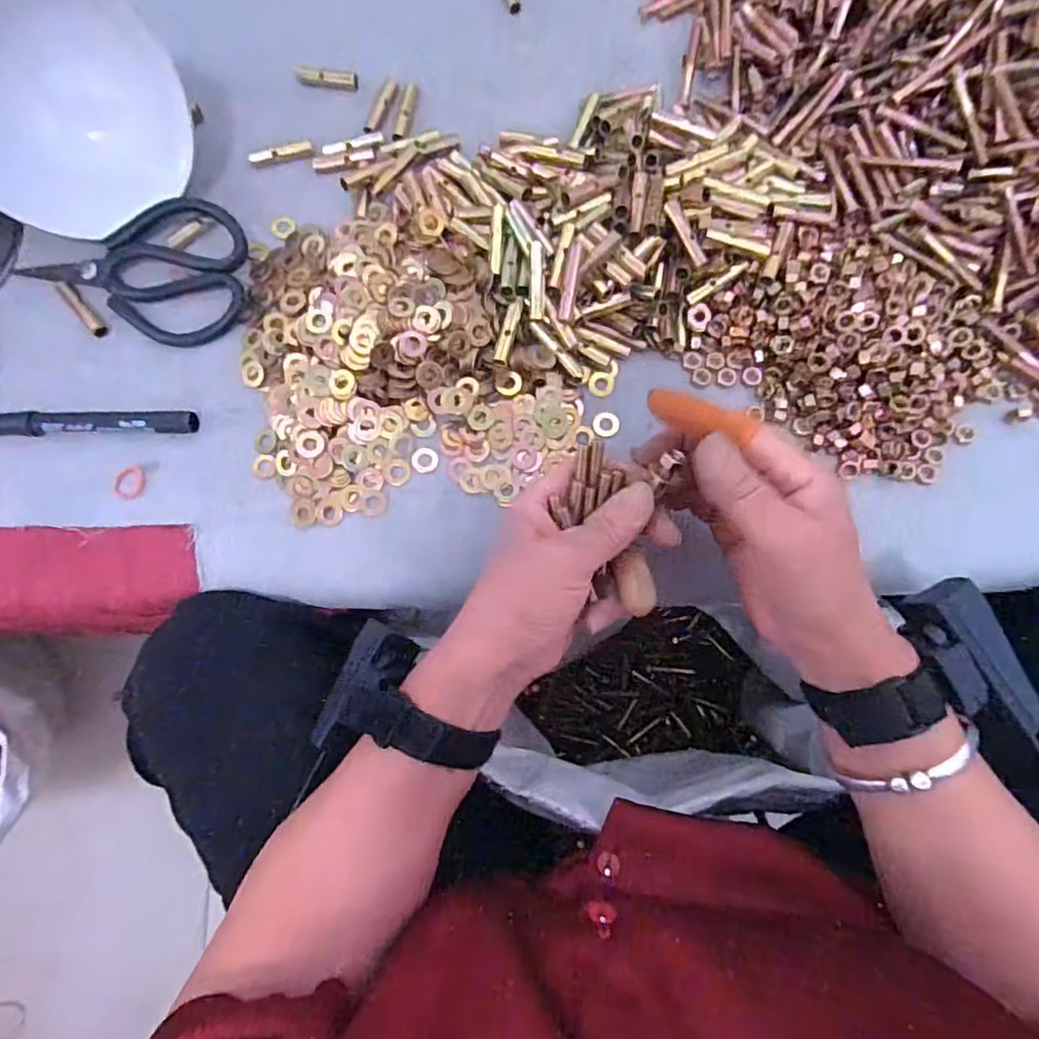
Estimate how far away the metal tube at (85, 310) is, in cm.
39.8
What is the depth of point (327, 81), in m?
0.423
